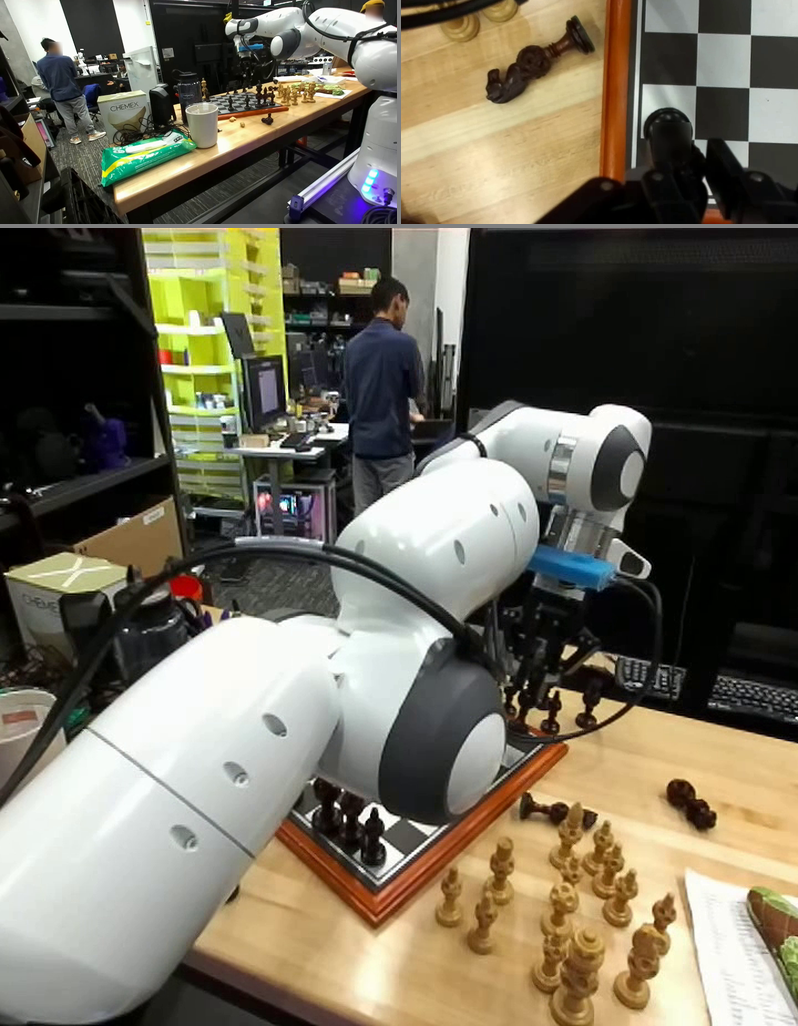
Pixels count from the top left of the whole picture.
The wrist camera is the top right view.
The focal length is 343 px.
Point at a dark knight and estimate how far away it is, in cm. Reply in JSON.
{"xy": [531, 61], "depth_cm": 25.6}
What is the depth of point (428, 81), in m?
0.28
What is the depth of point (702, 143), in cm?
25.3
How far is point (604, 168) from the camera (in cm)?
25.9
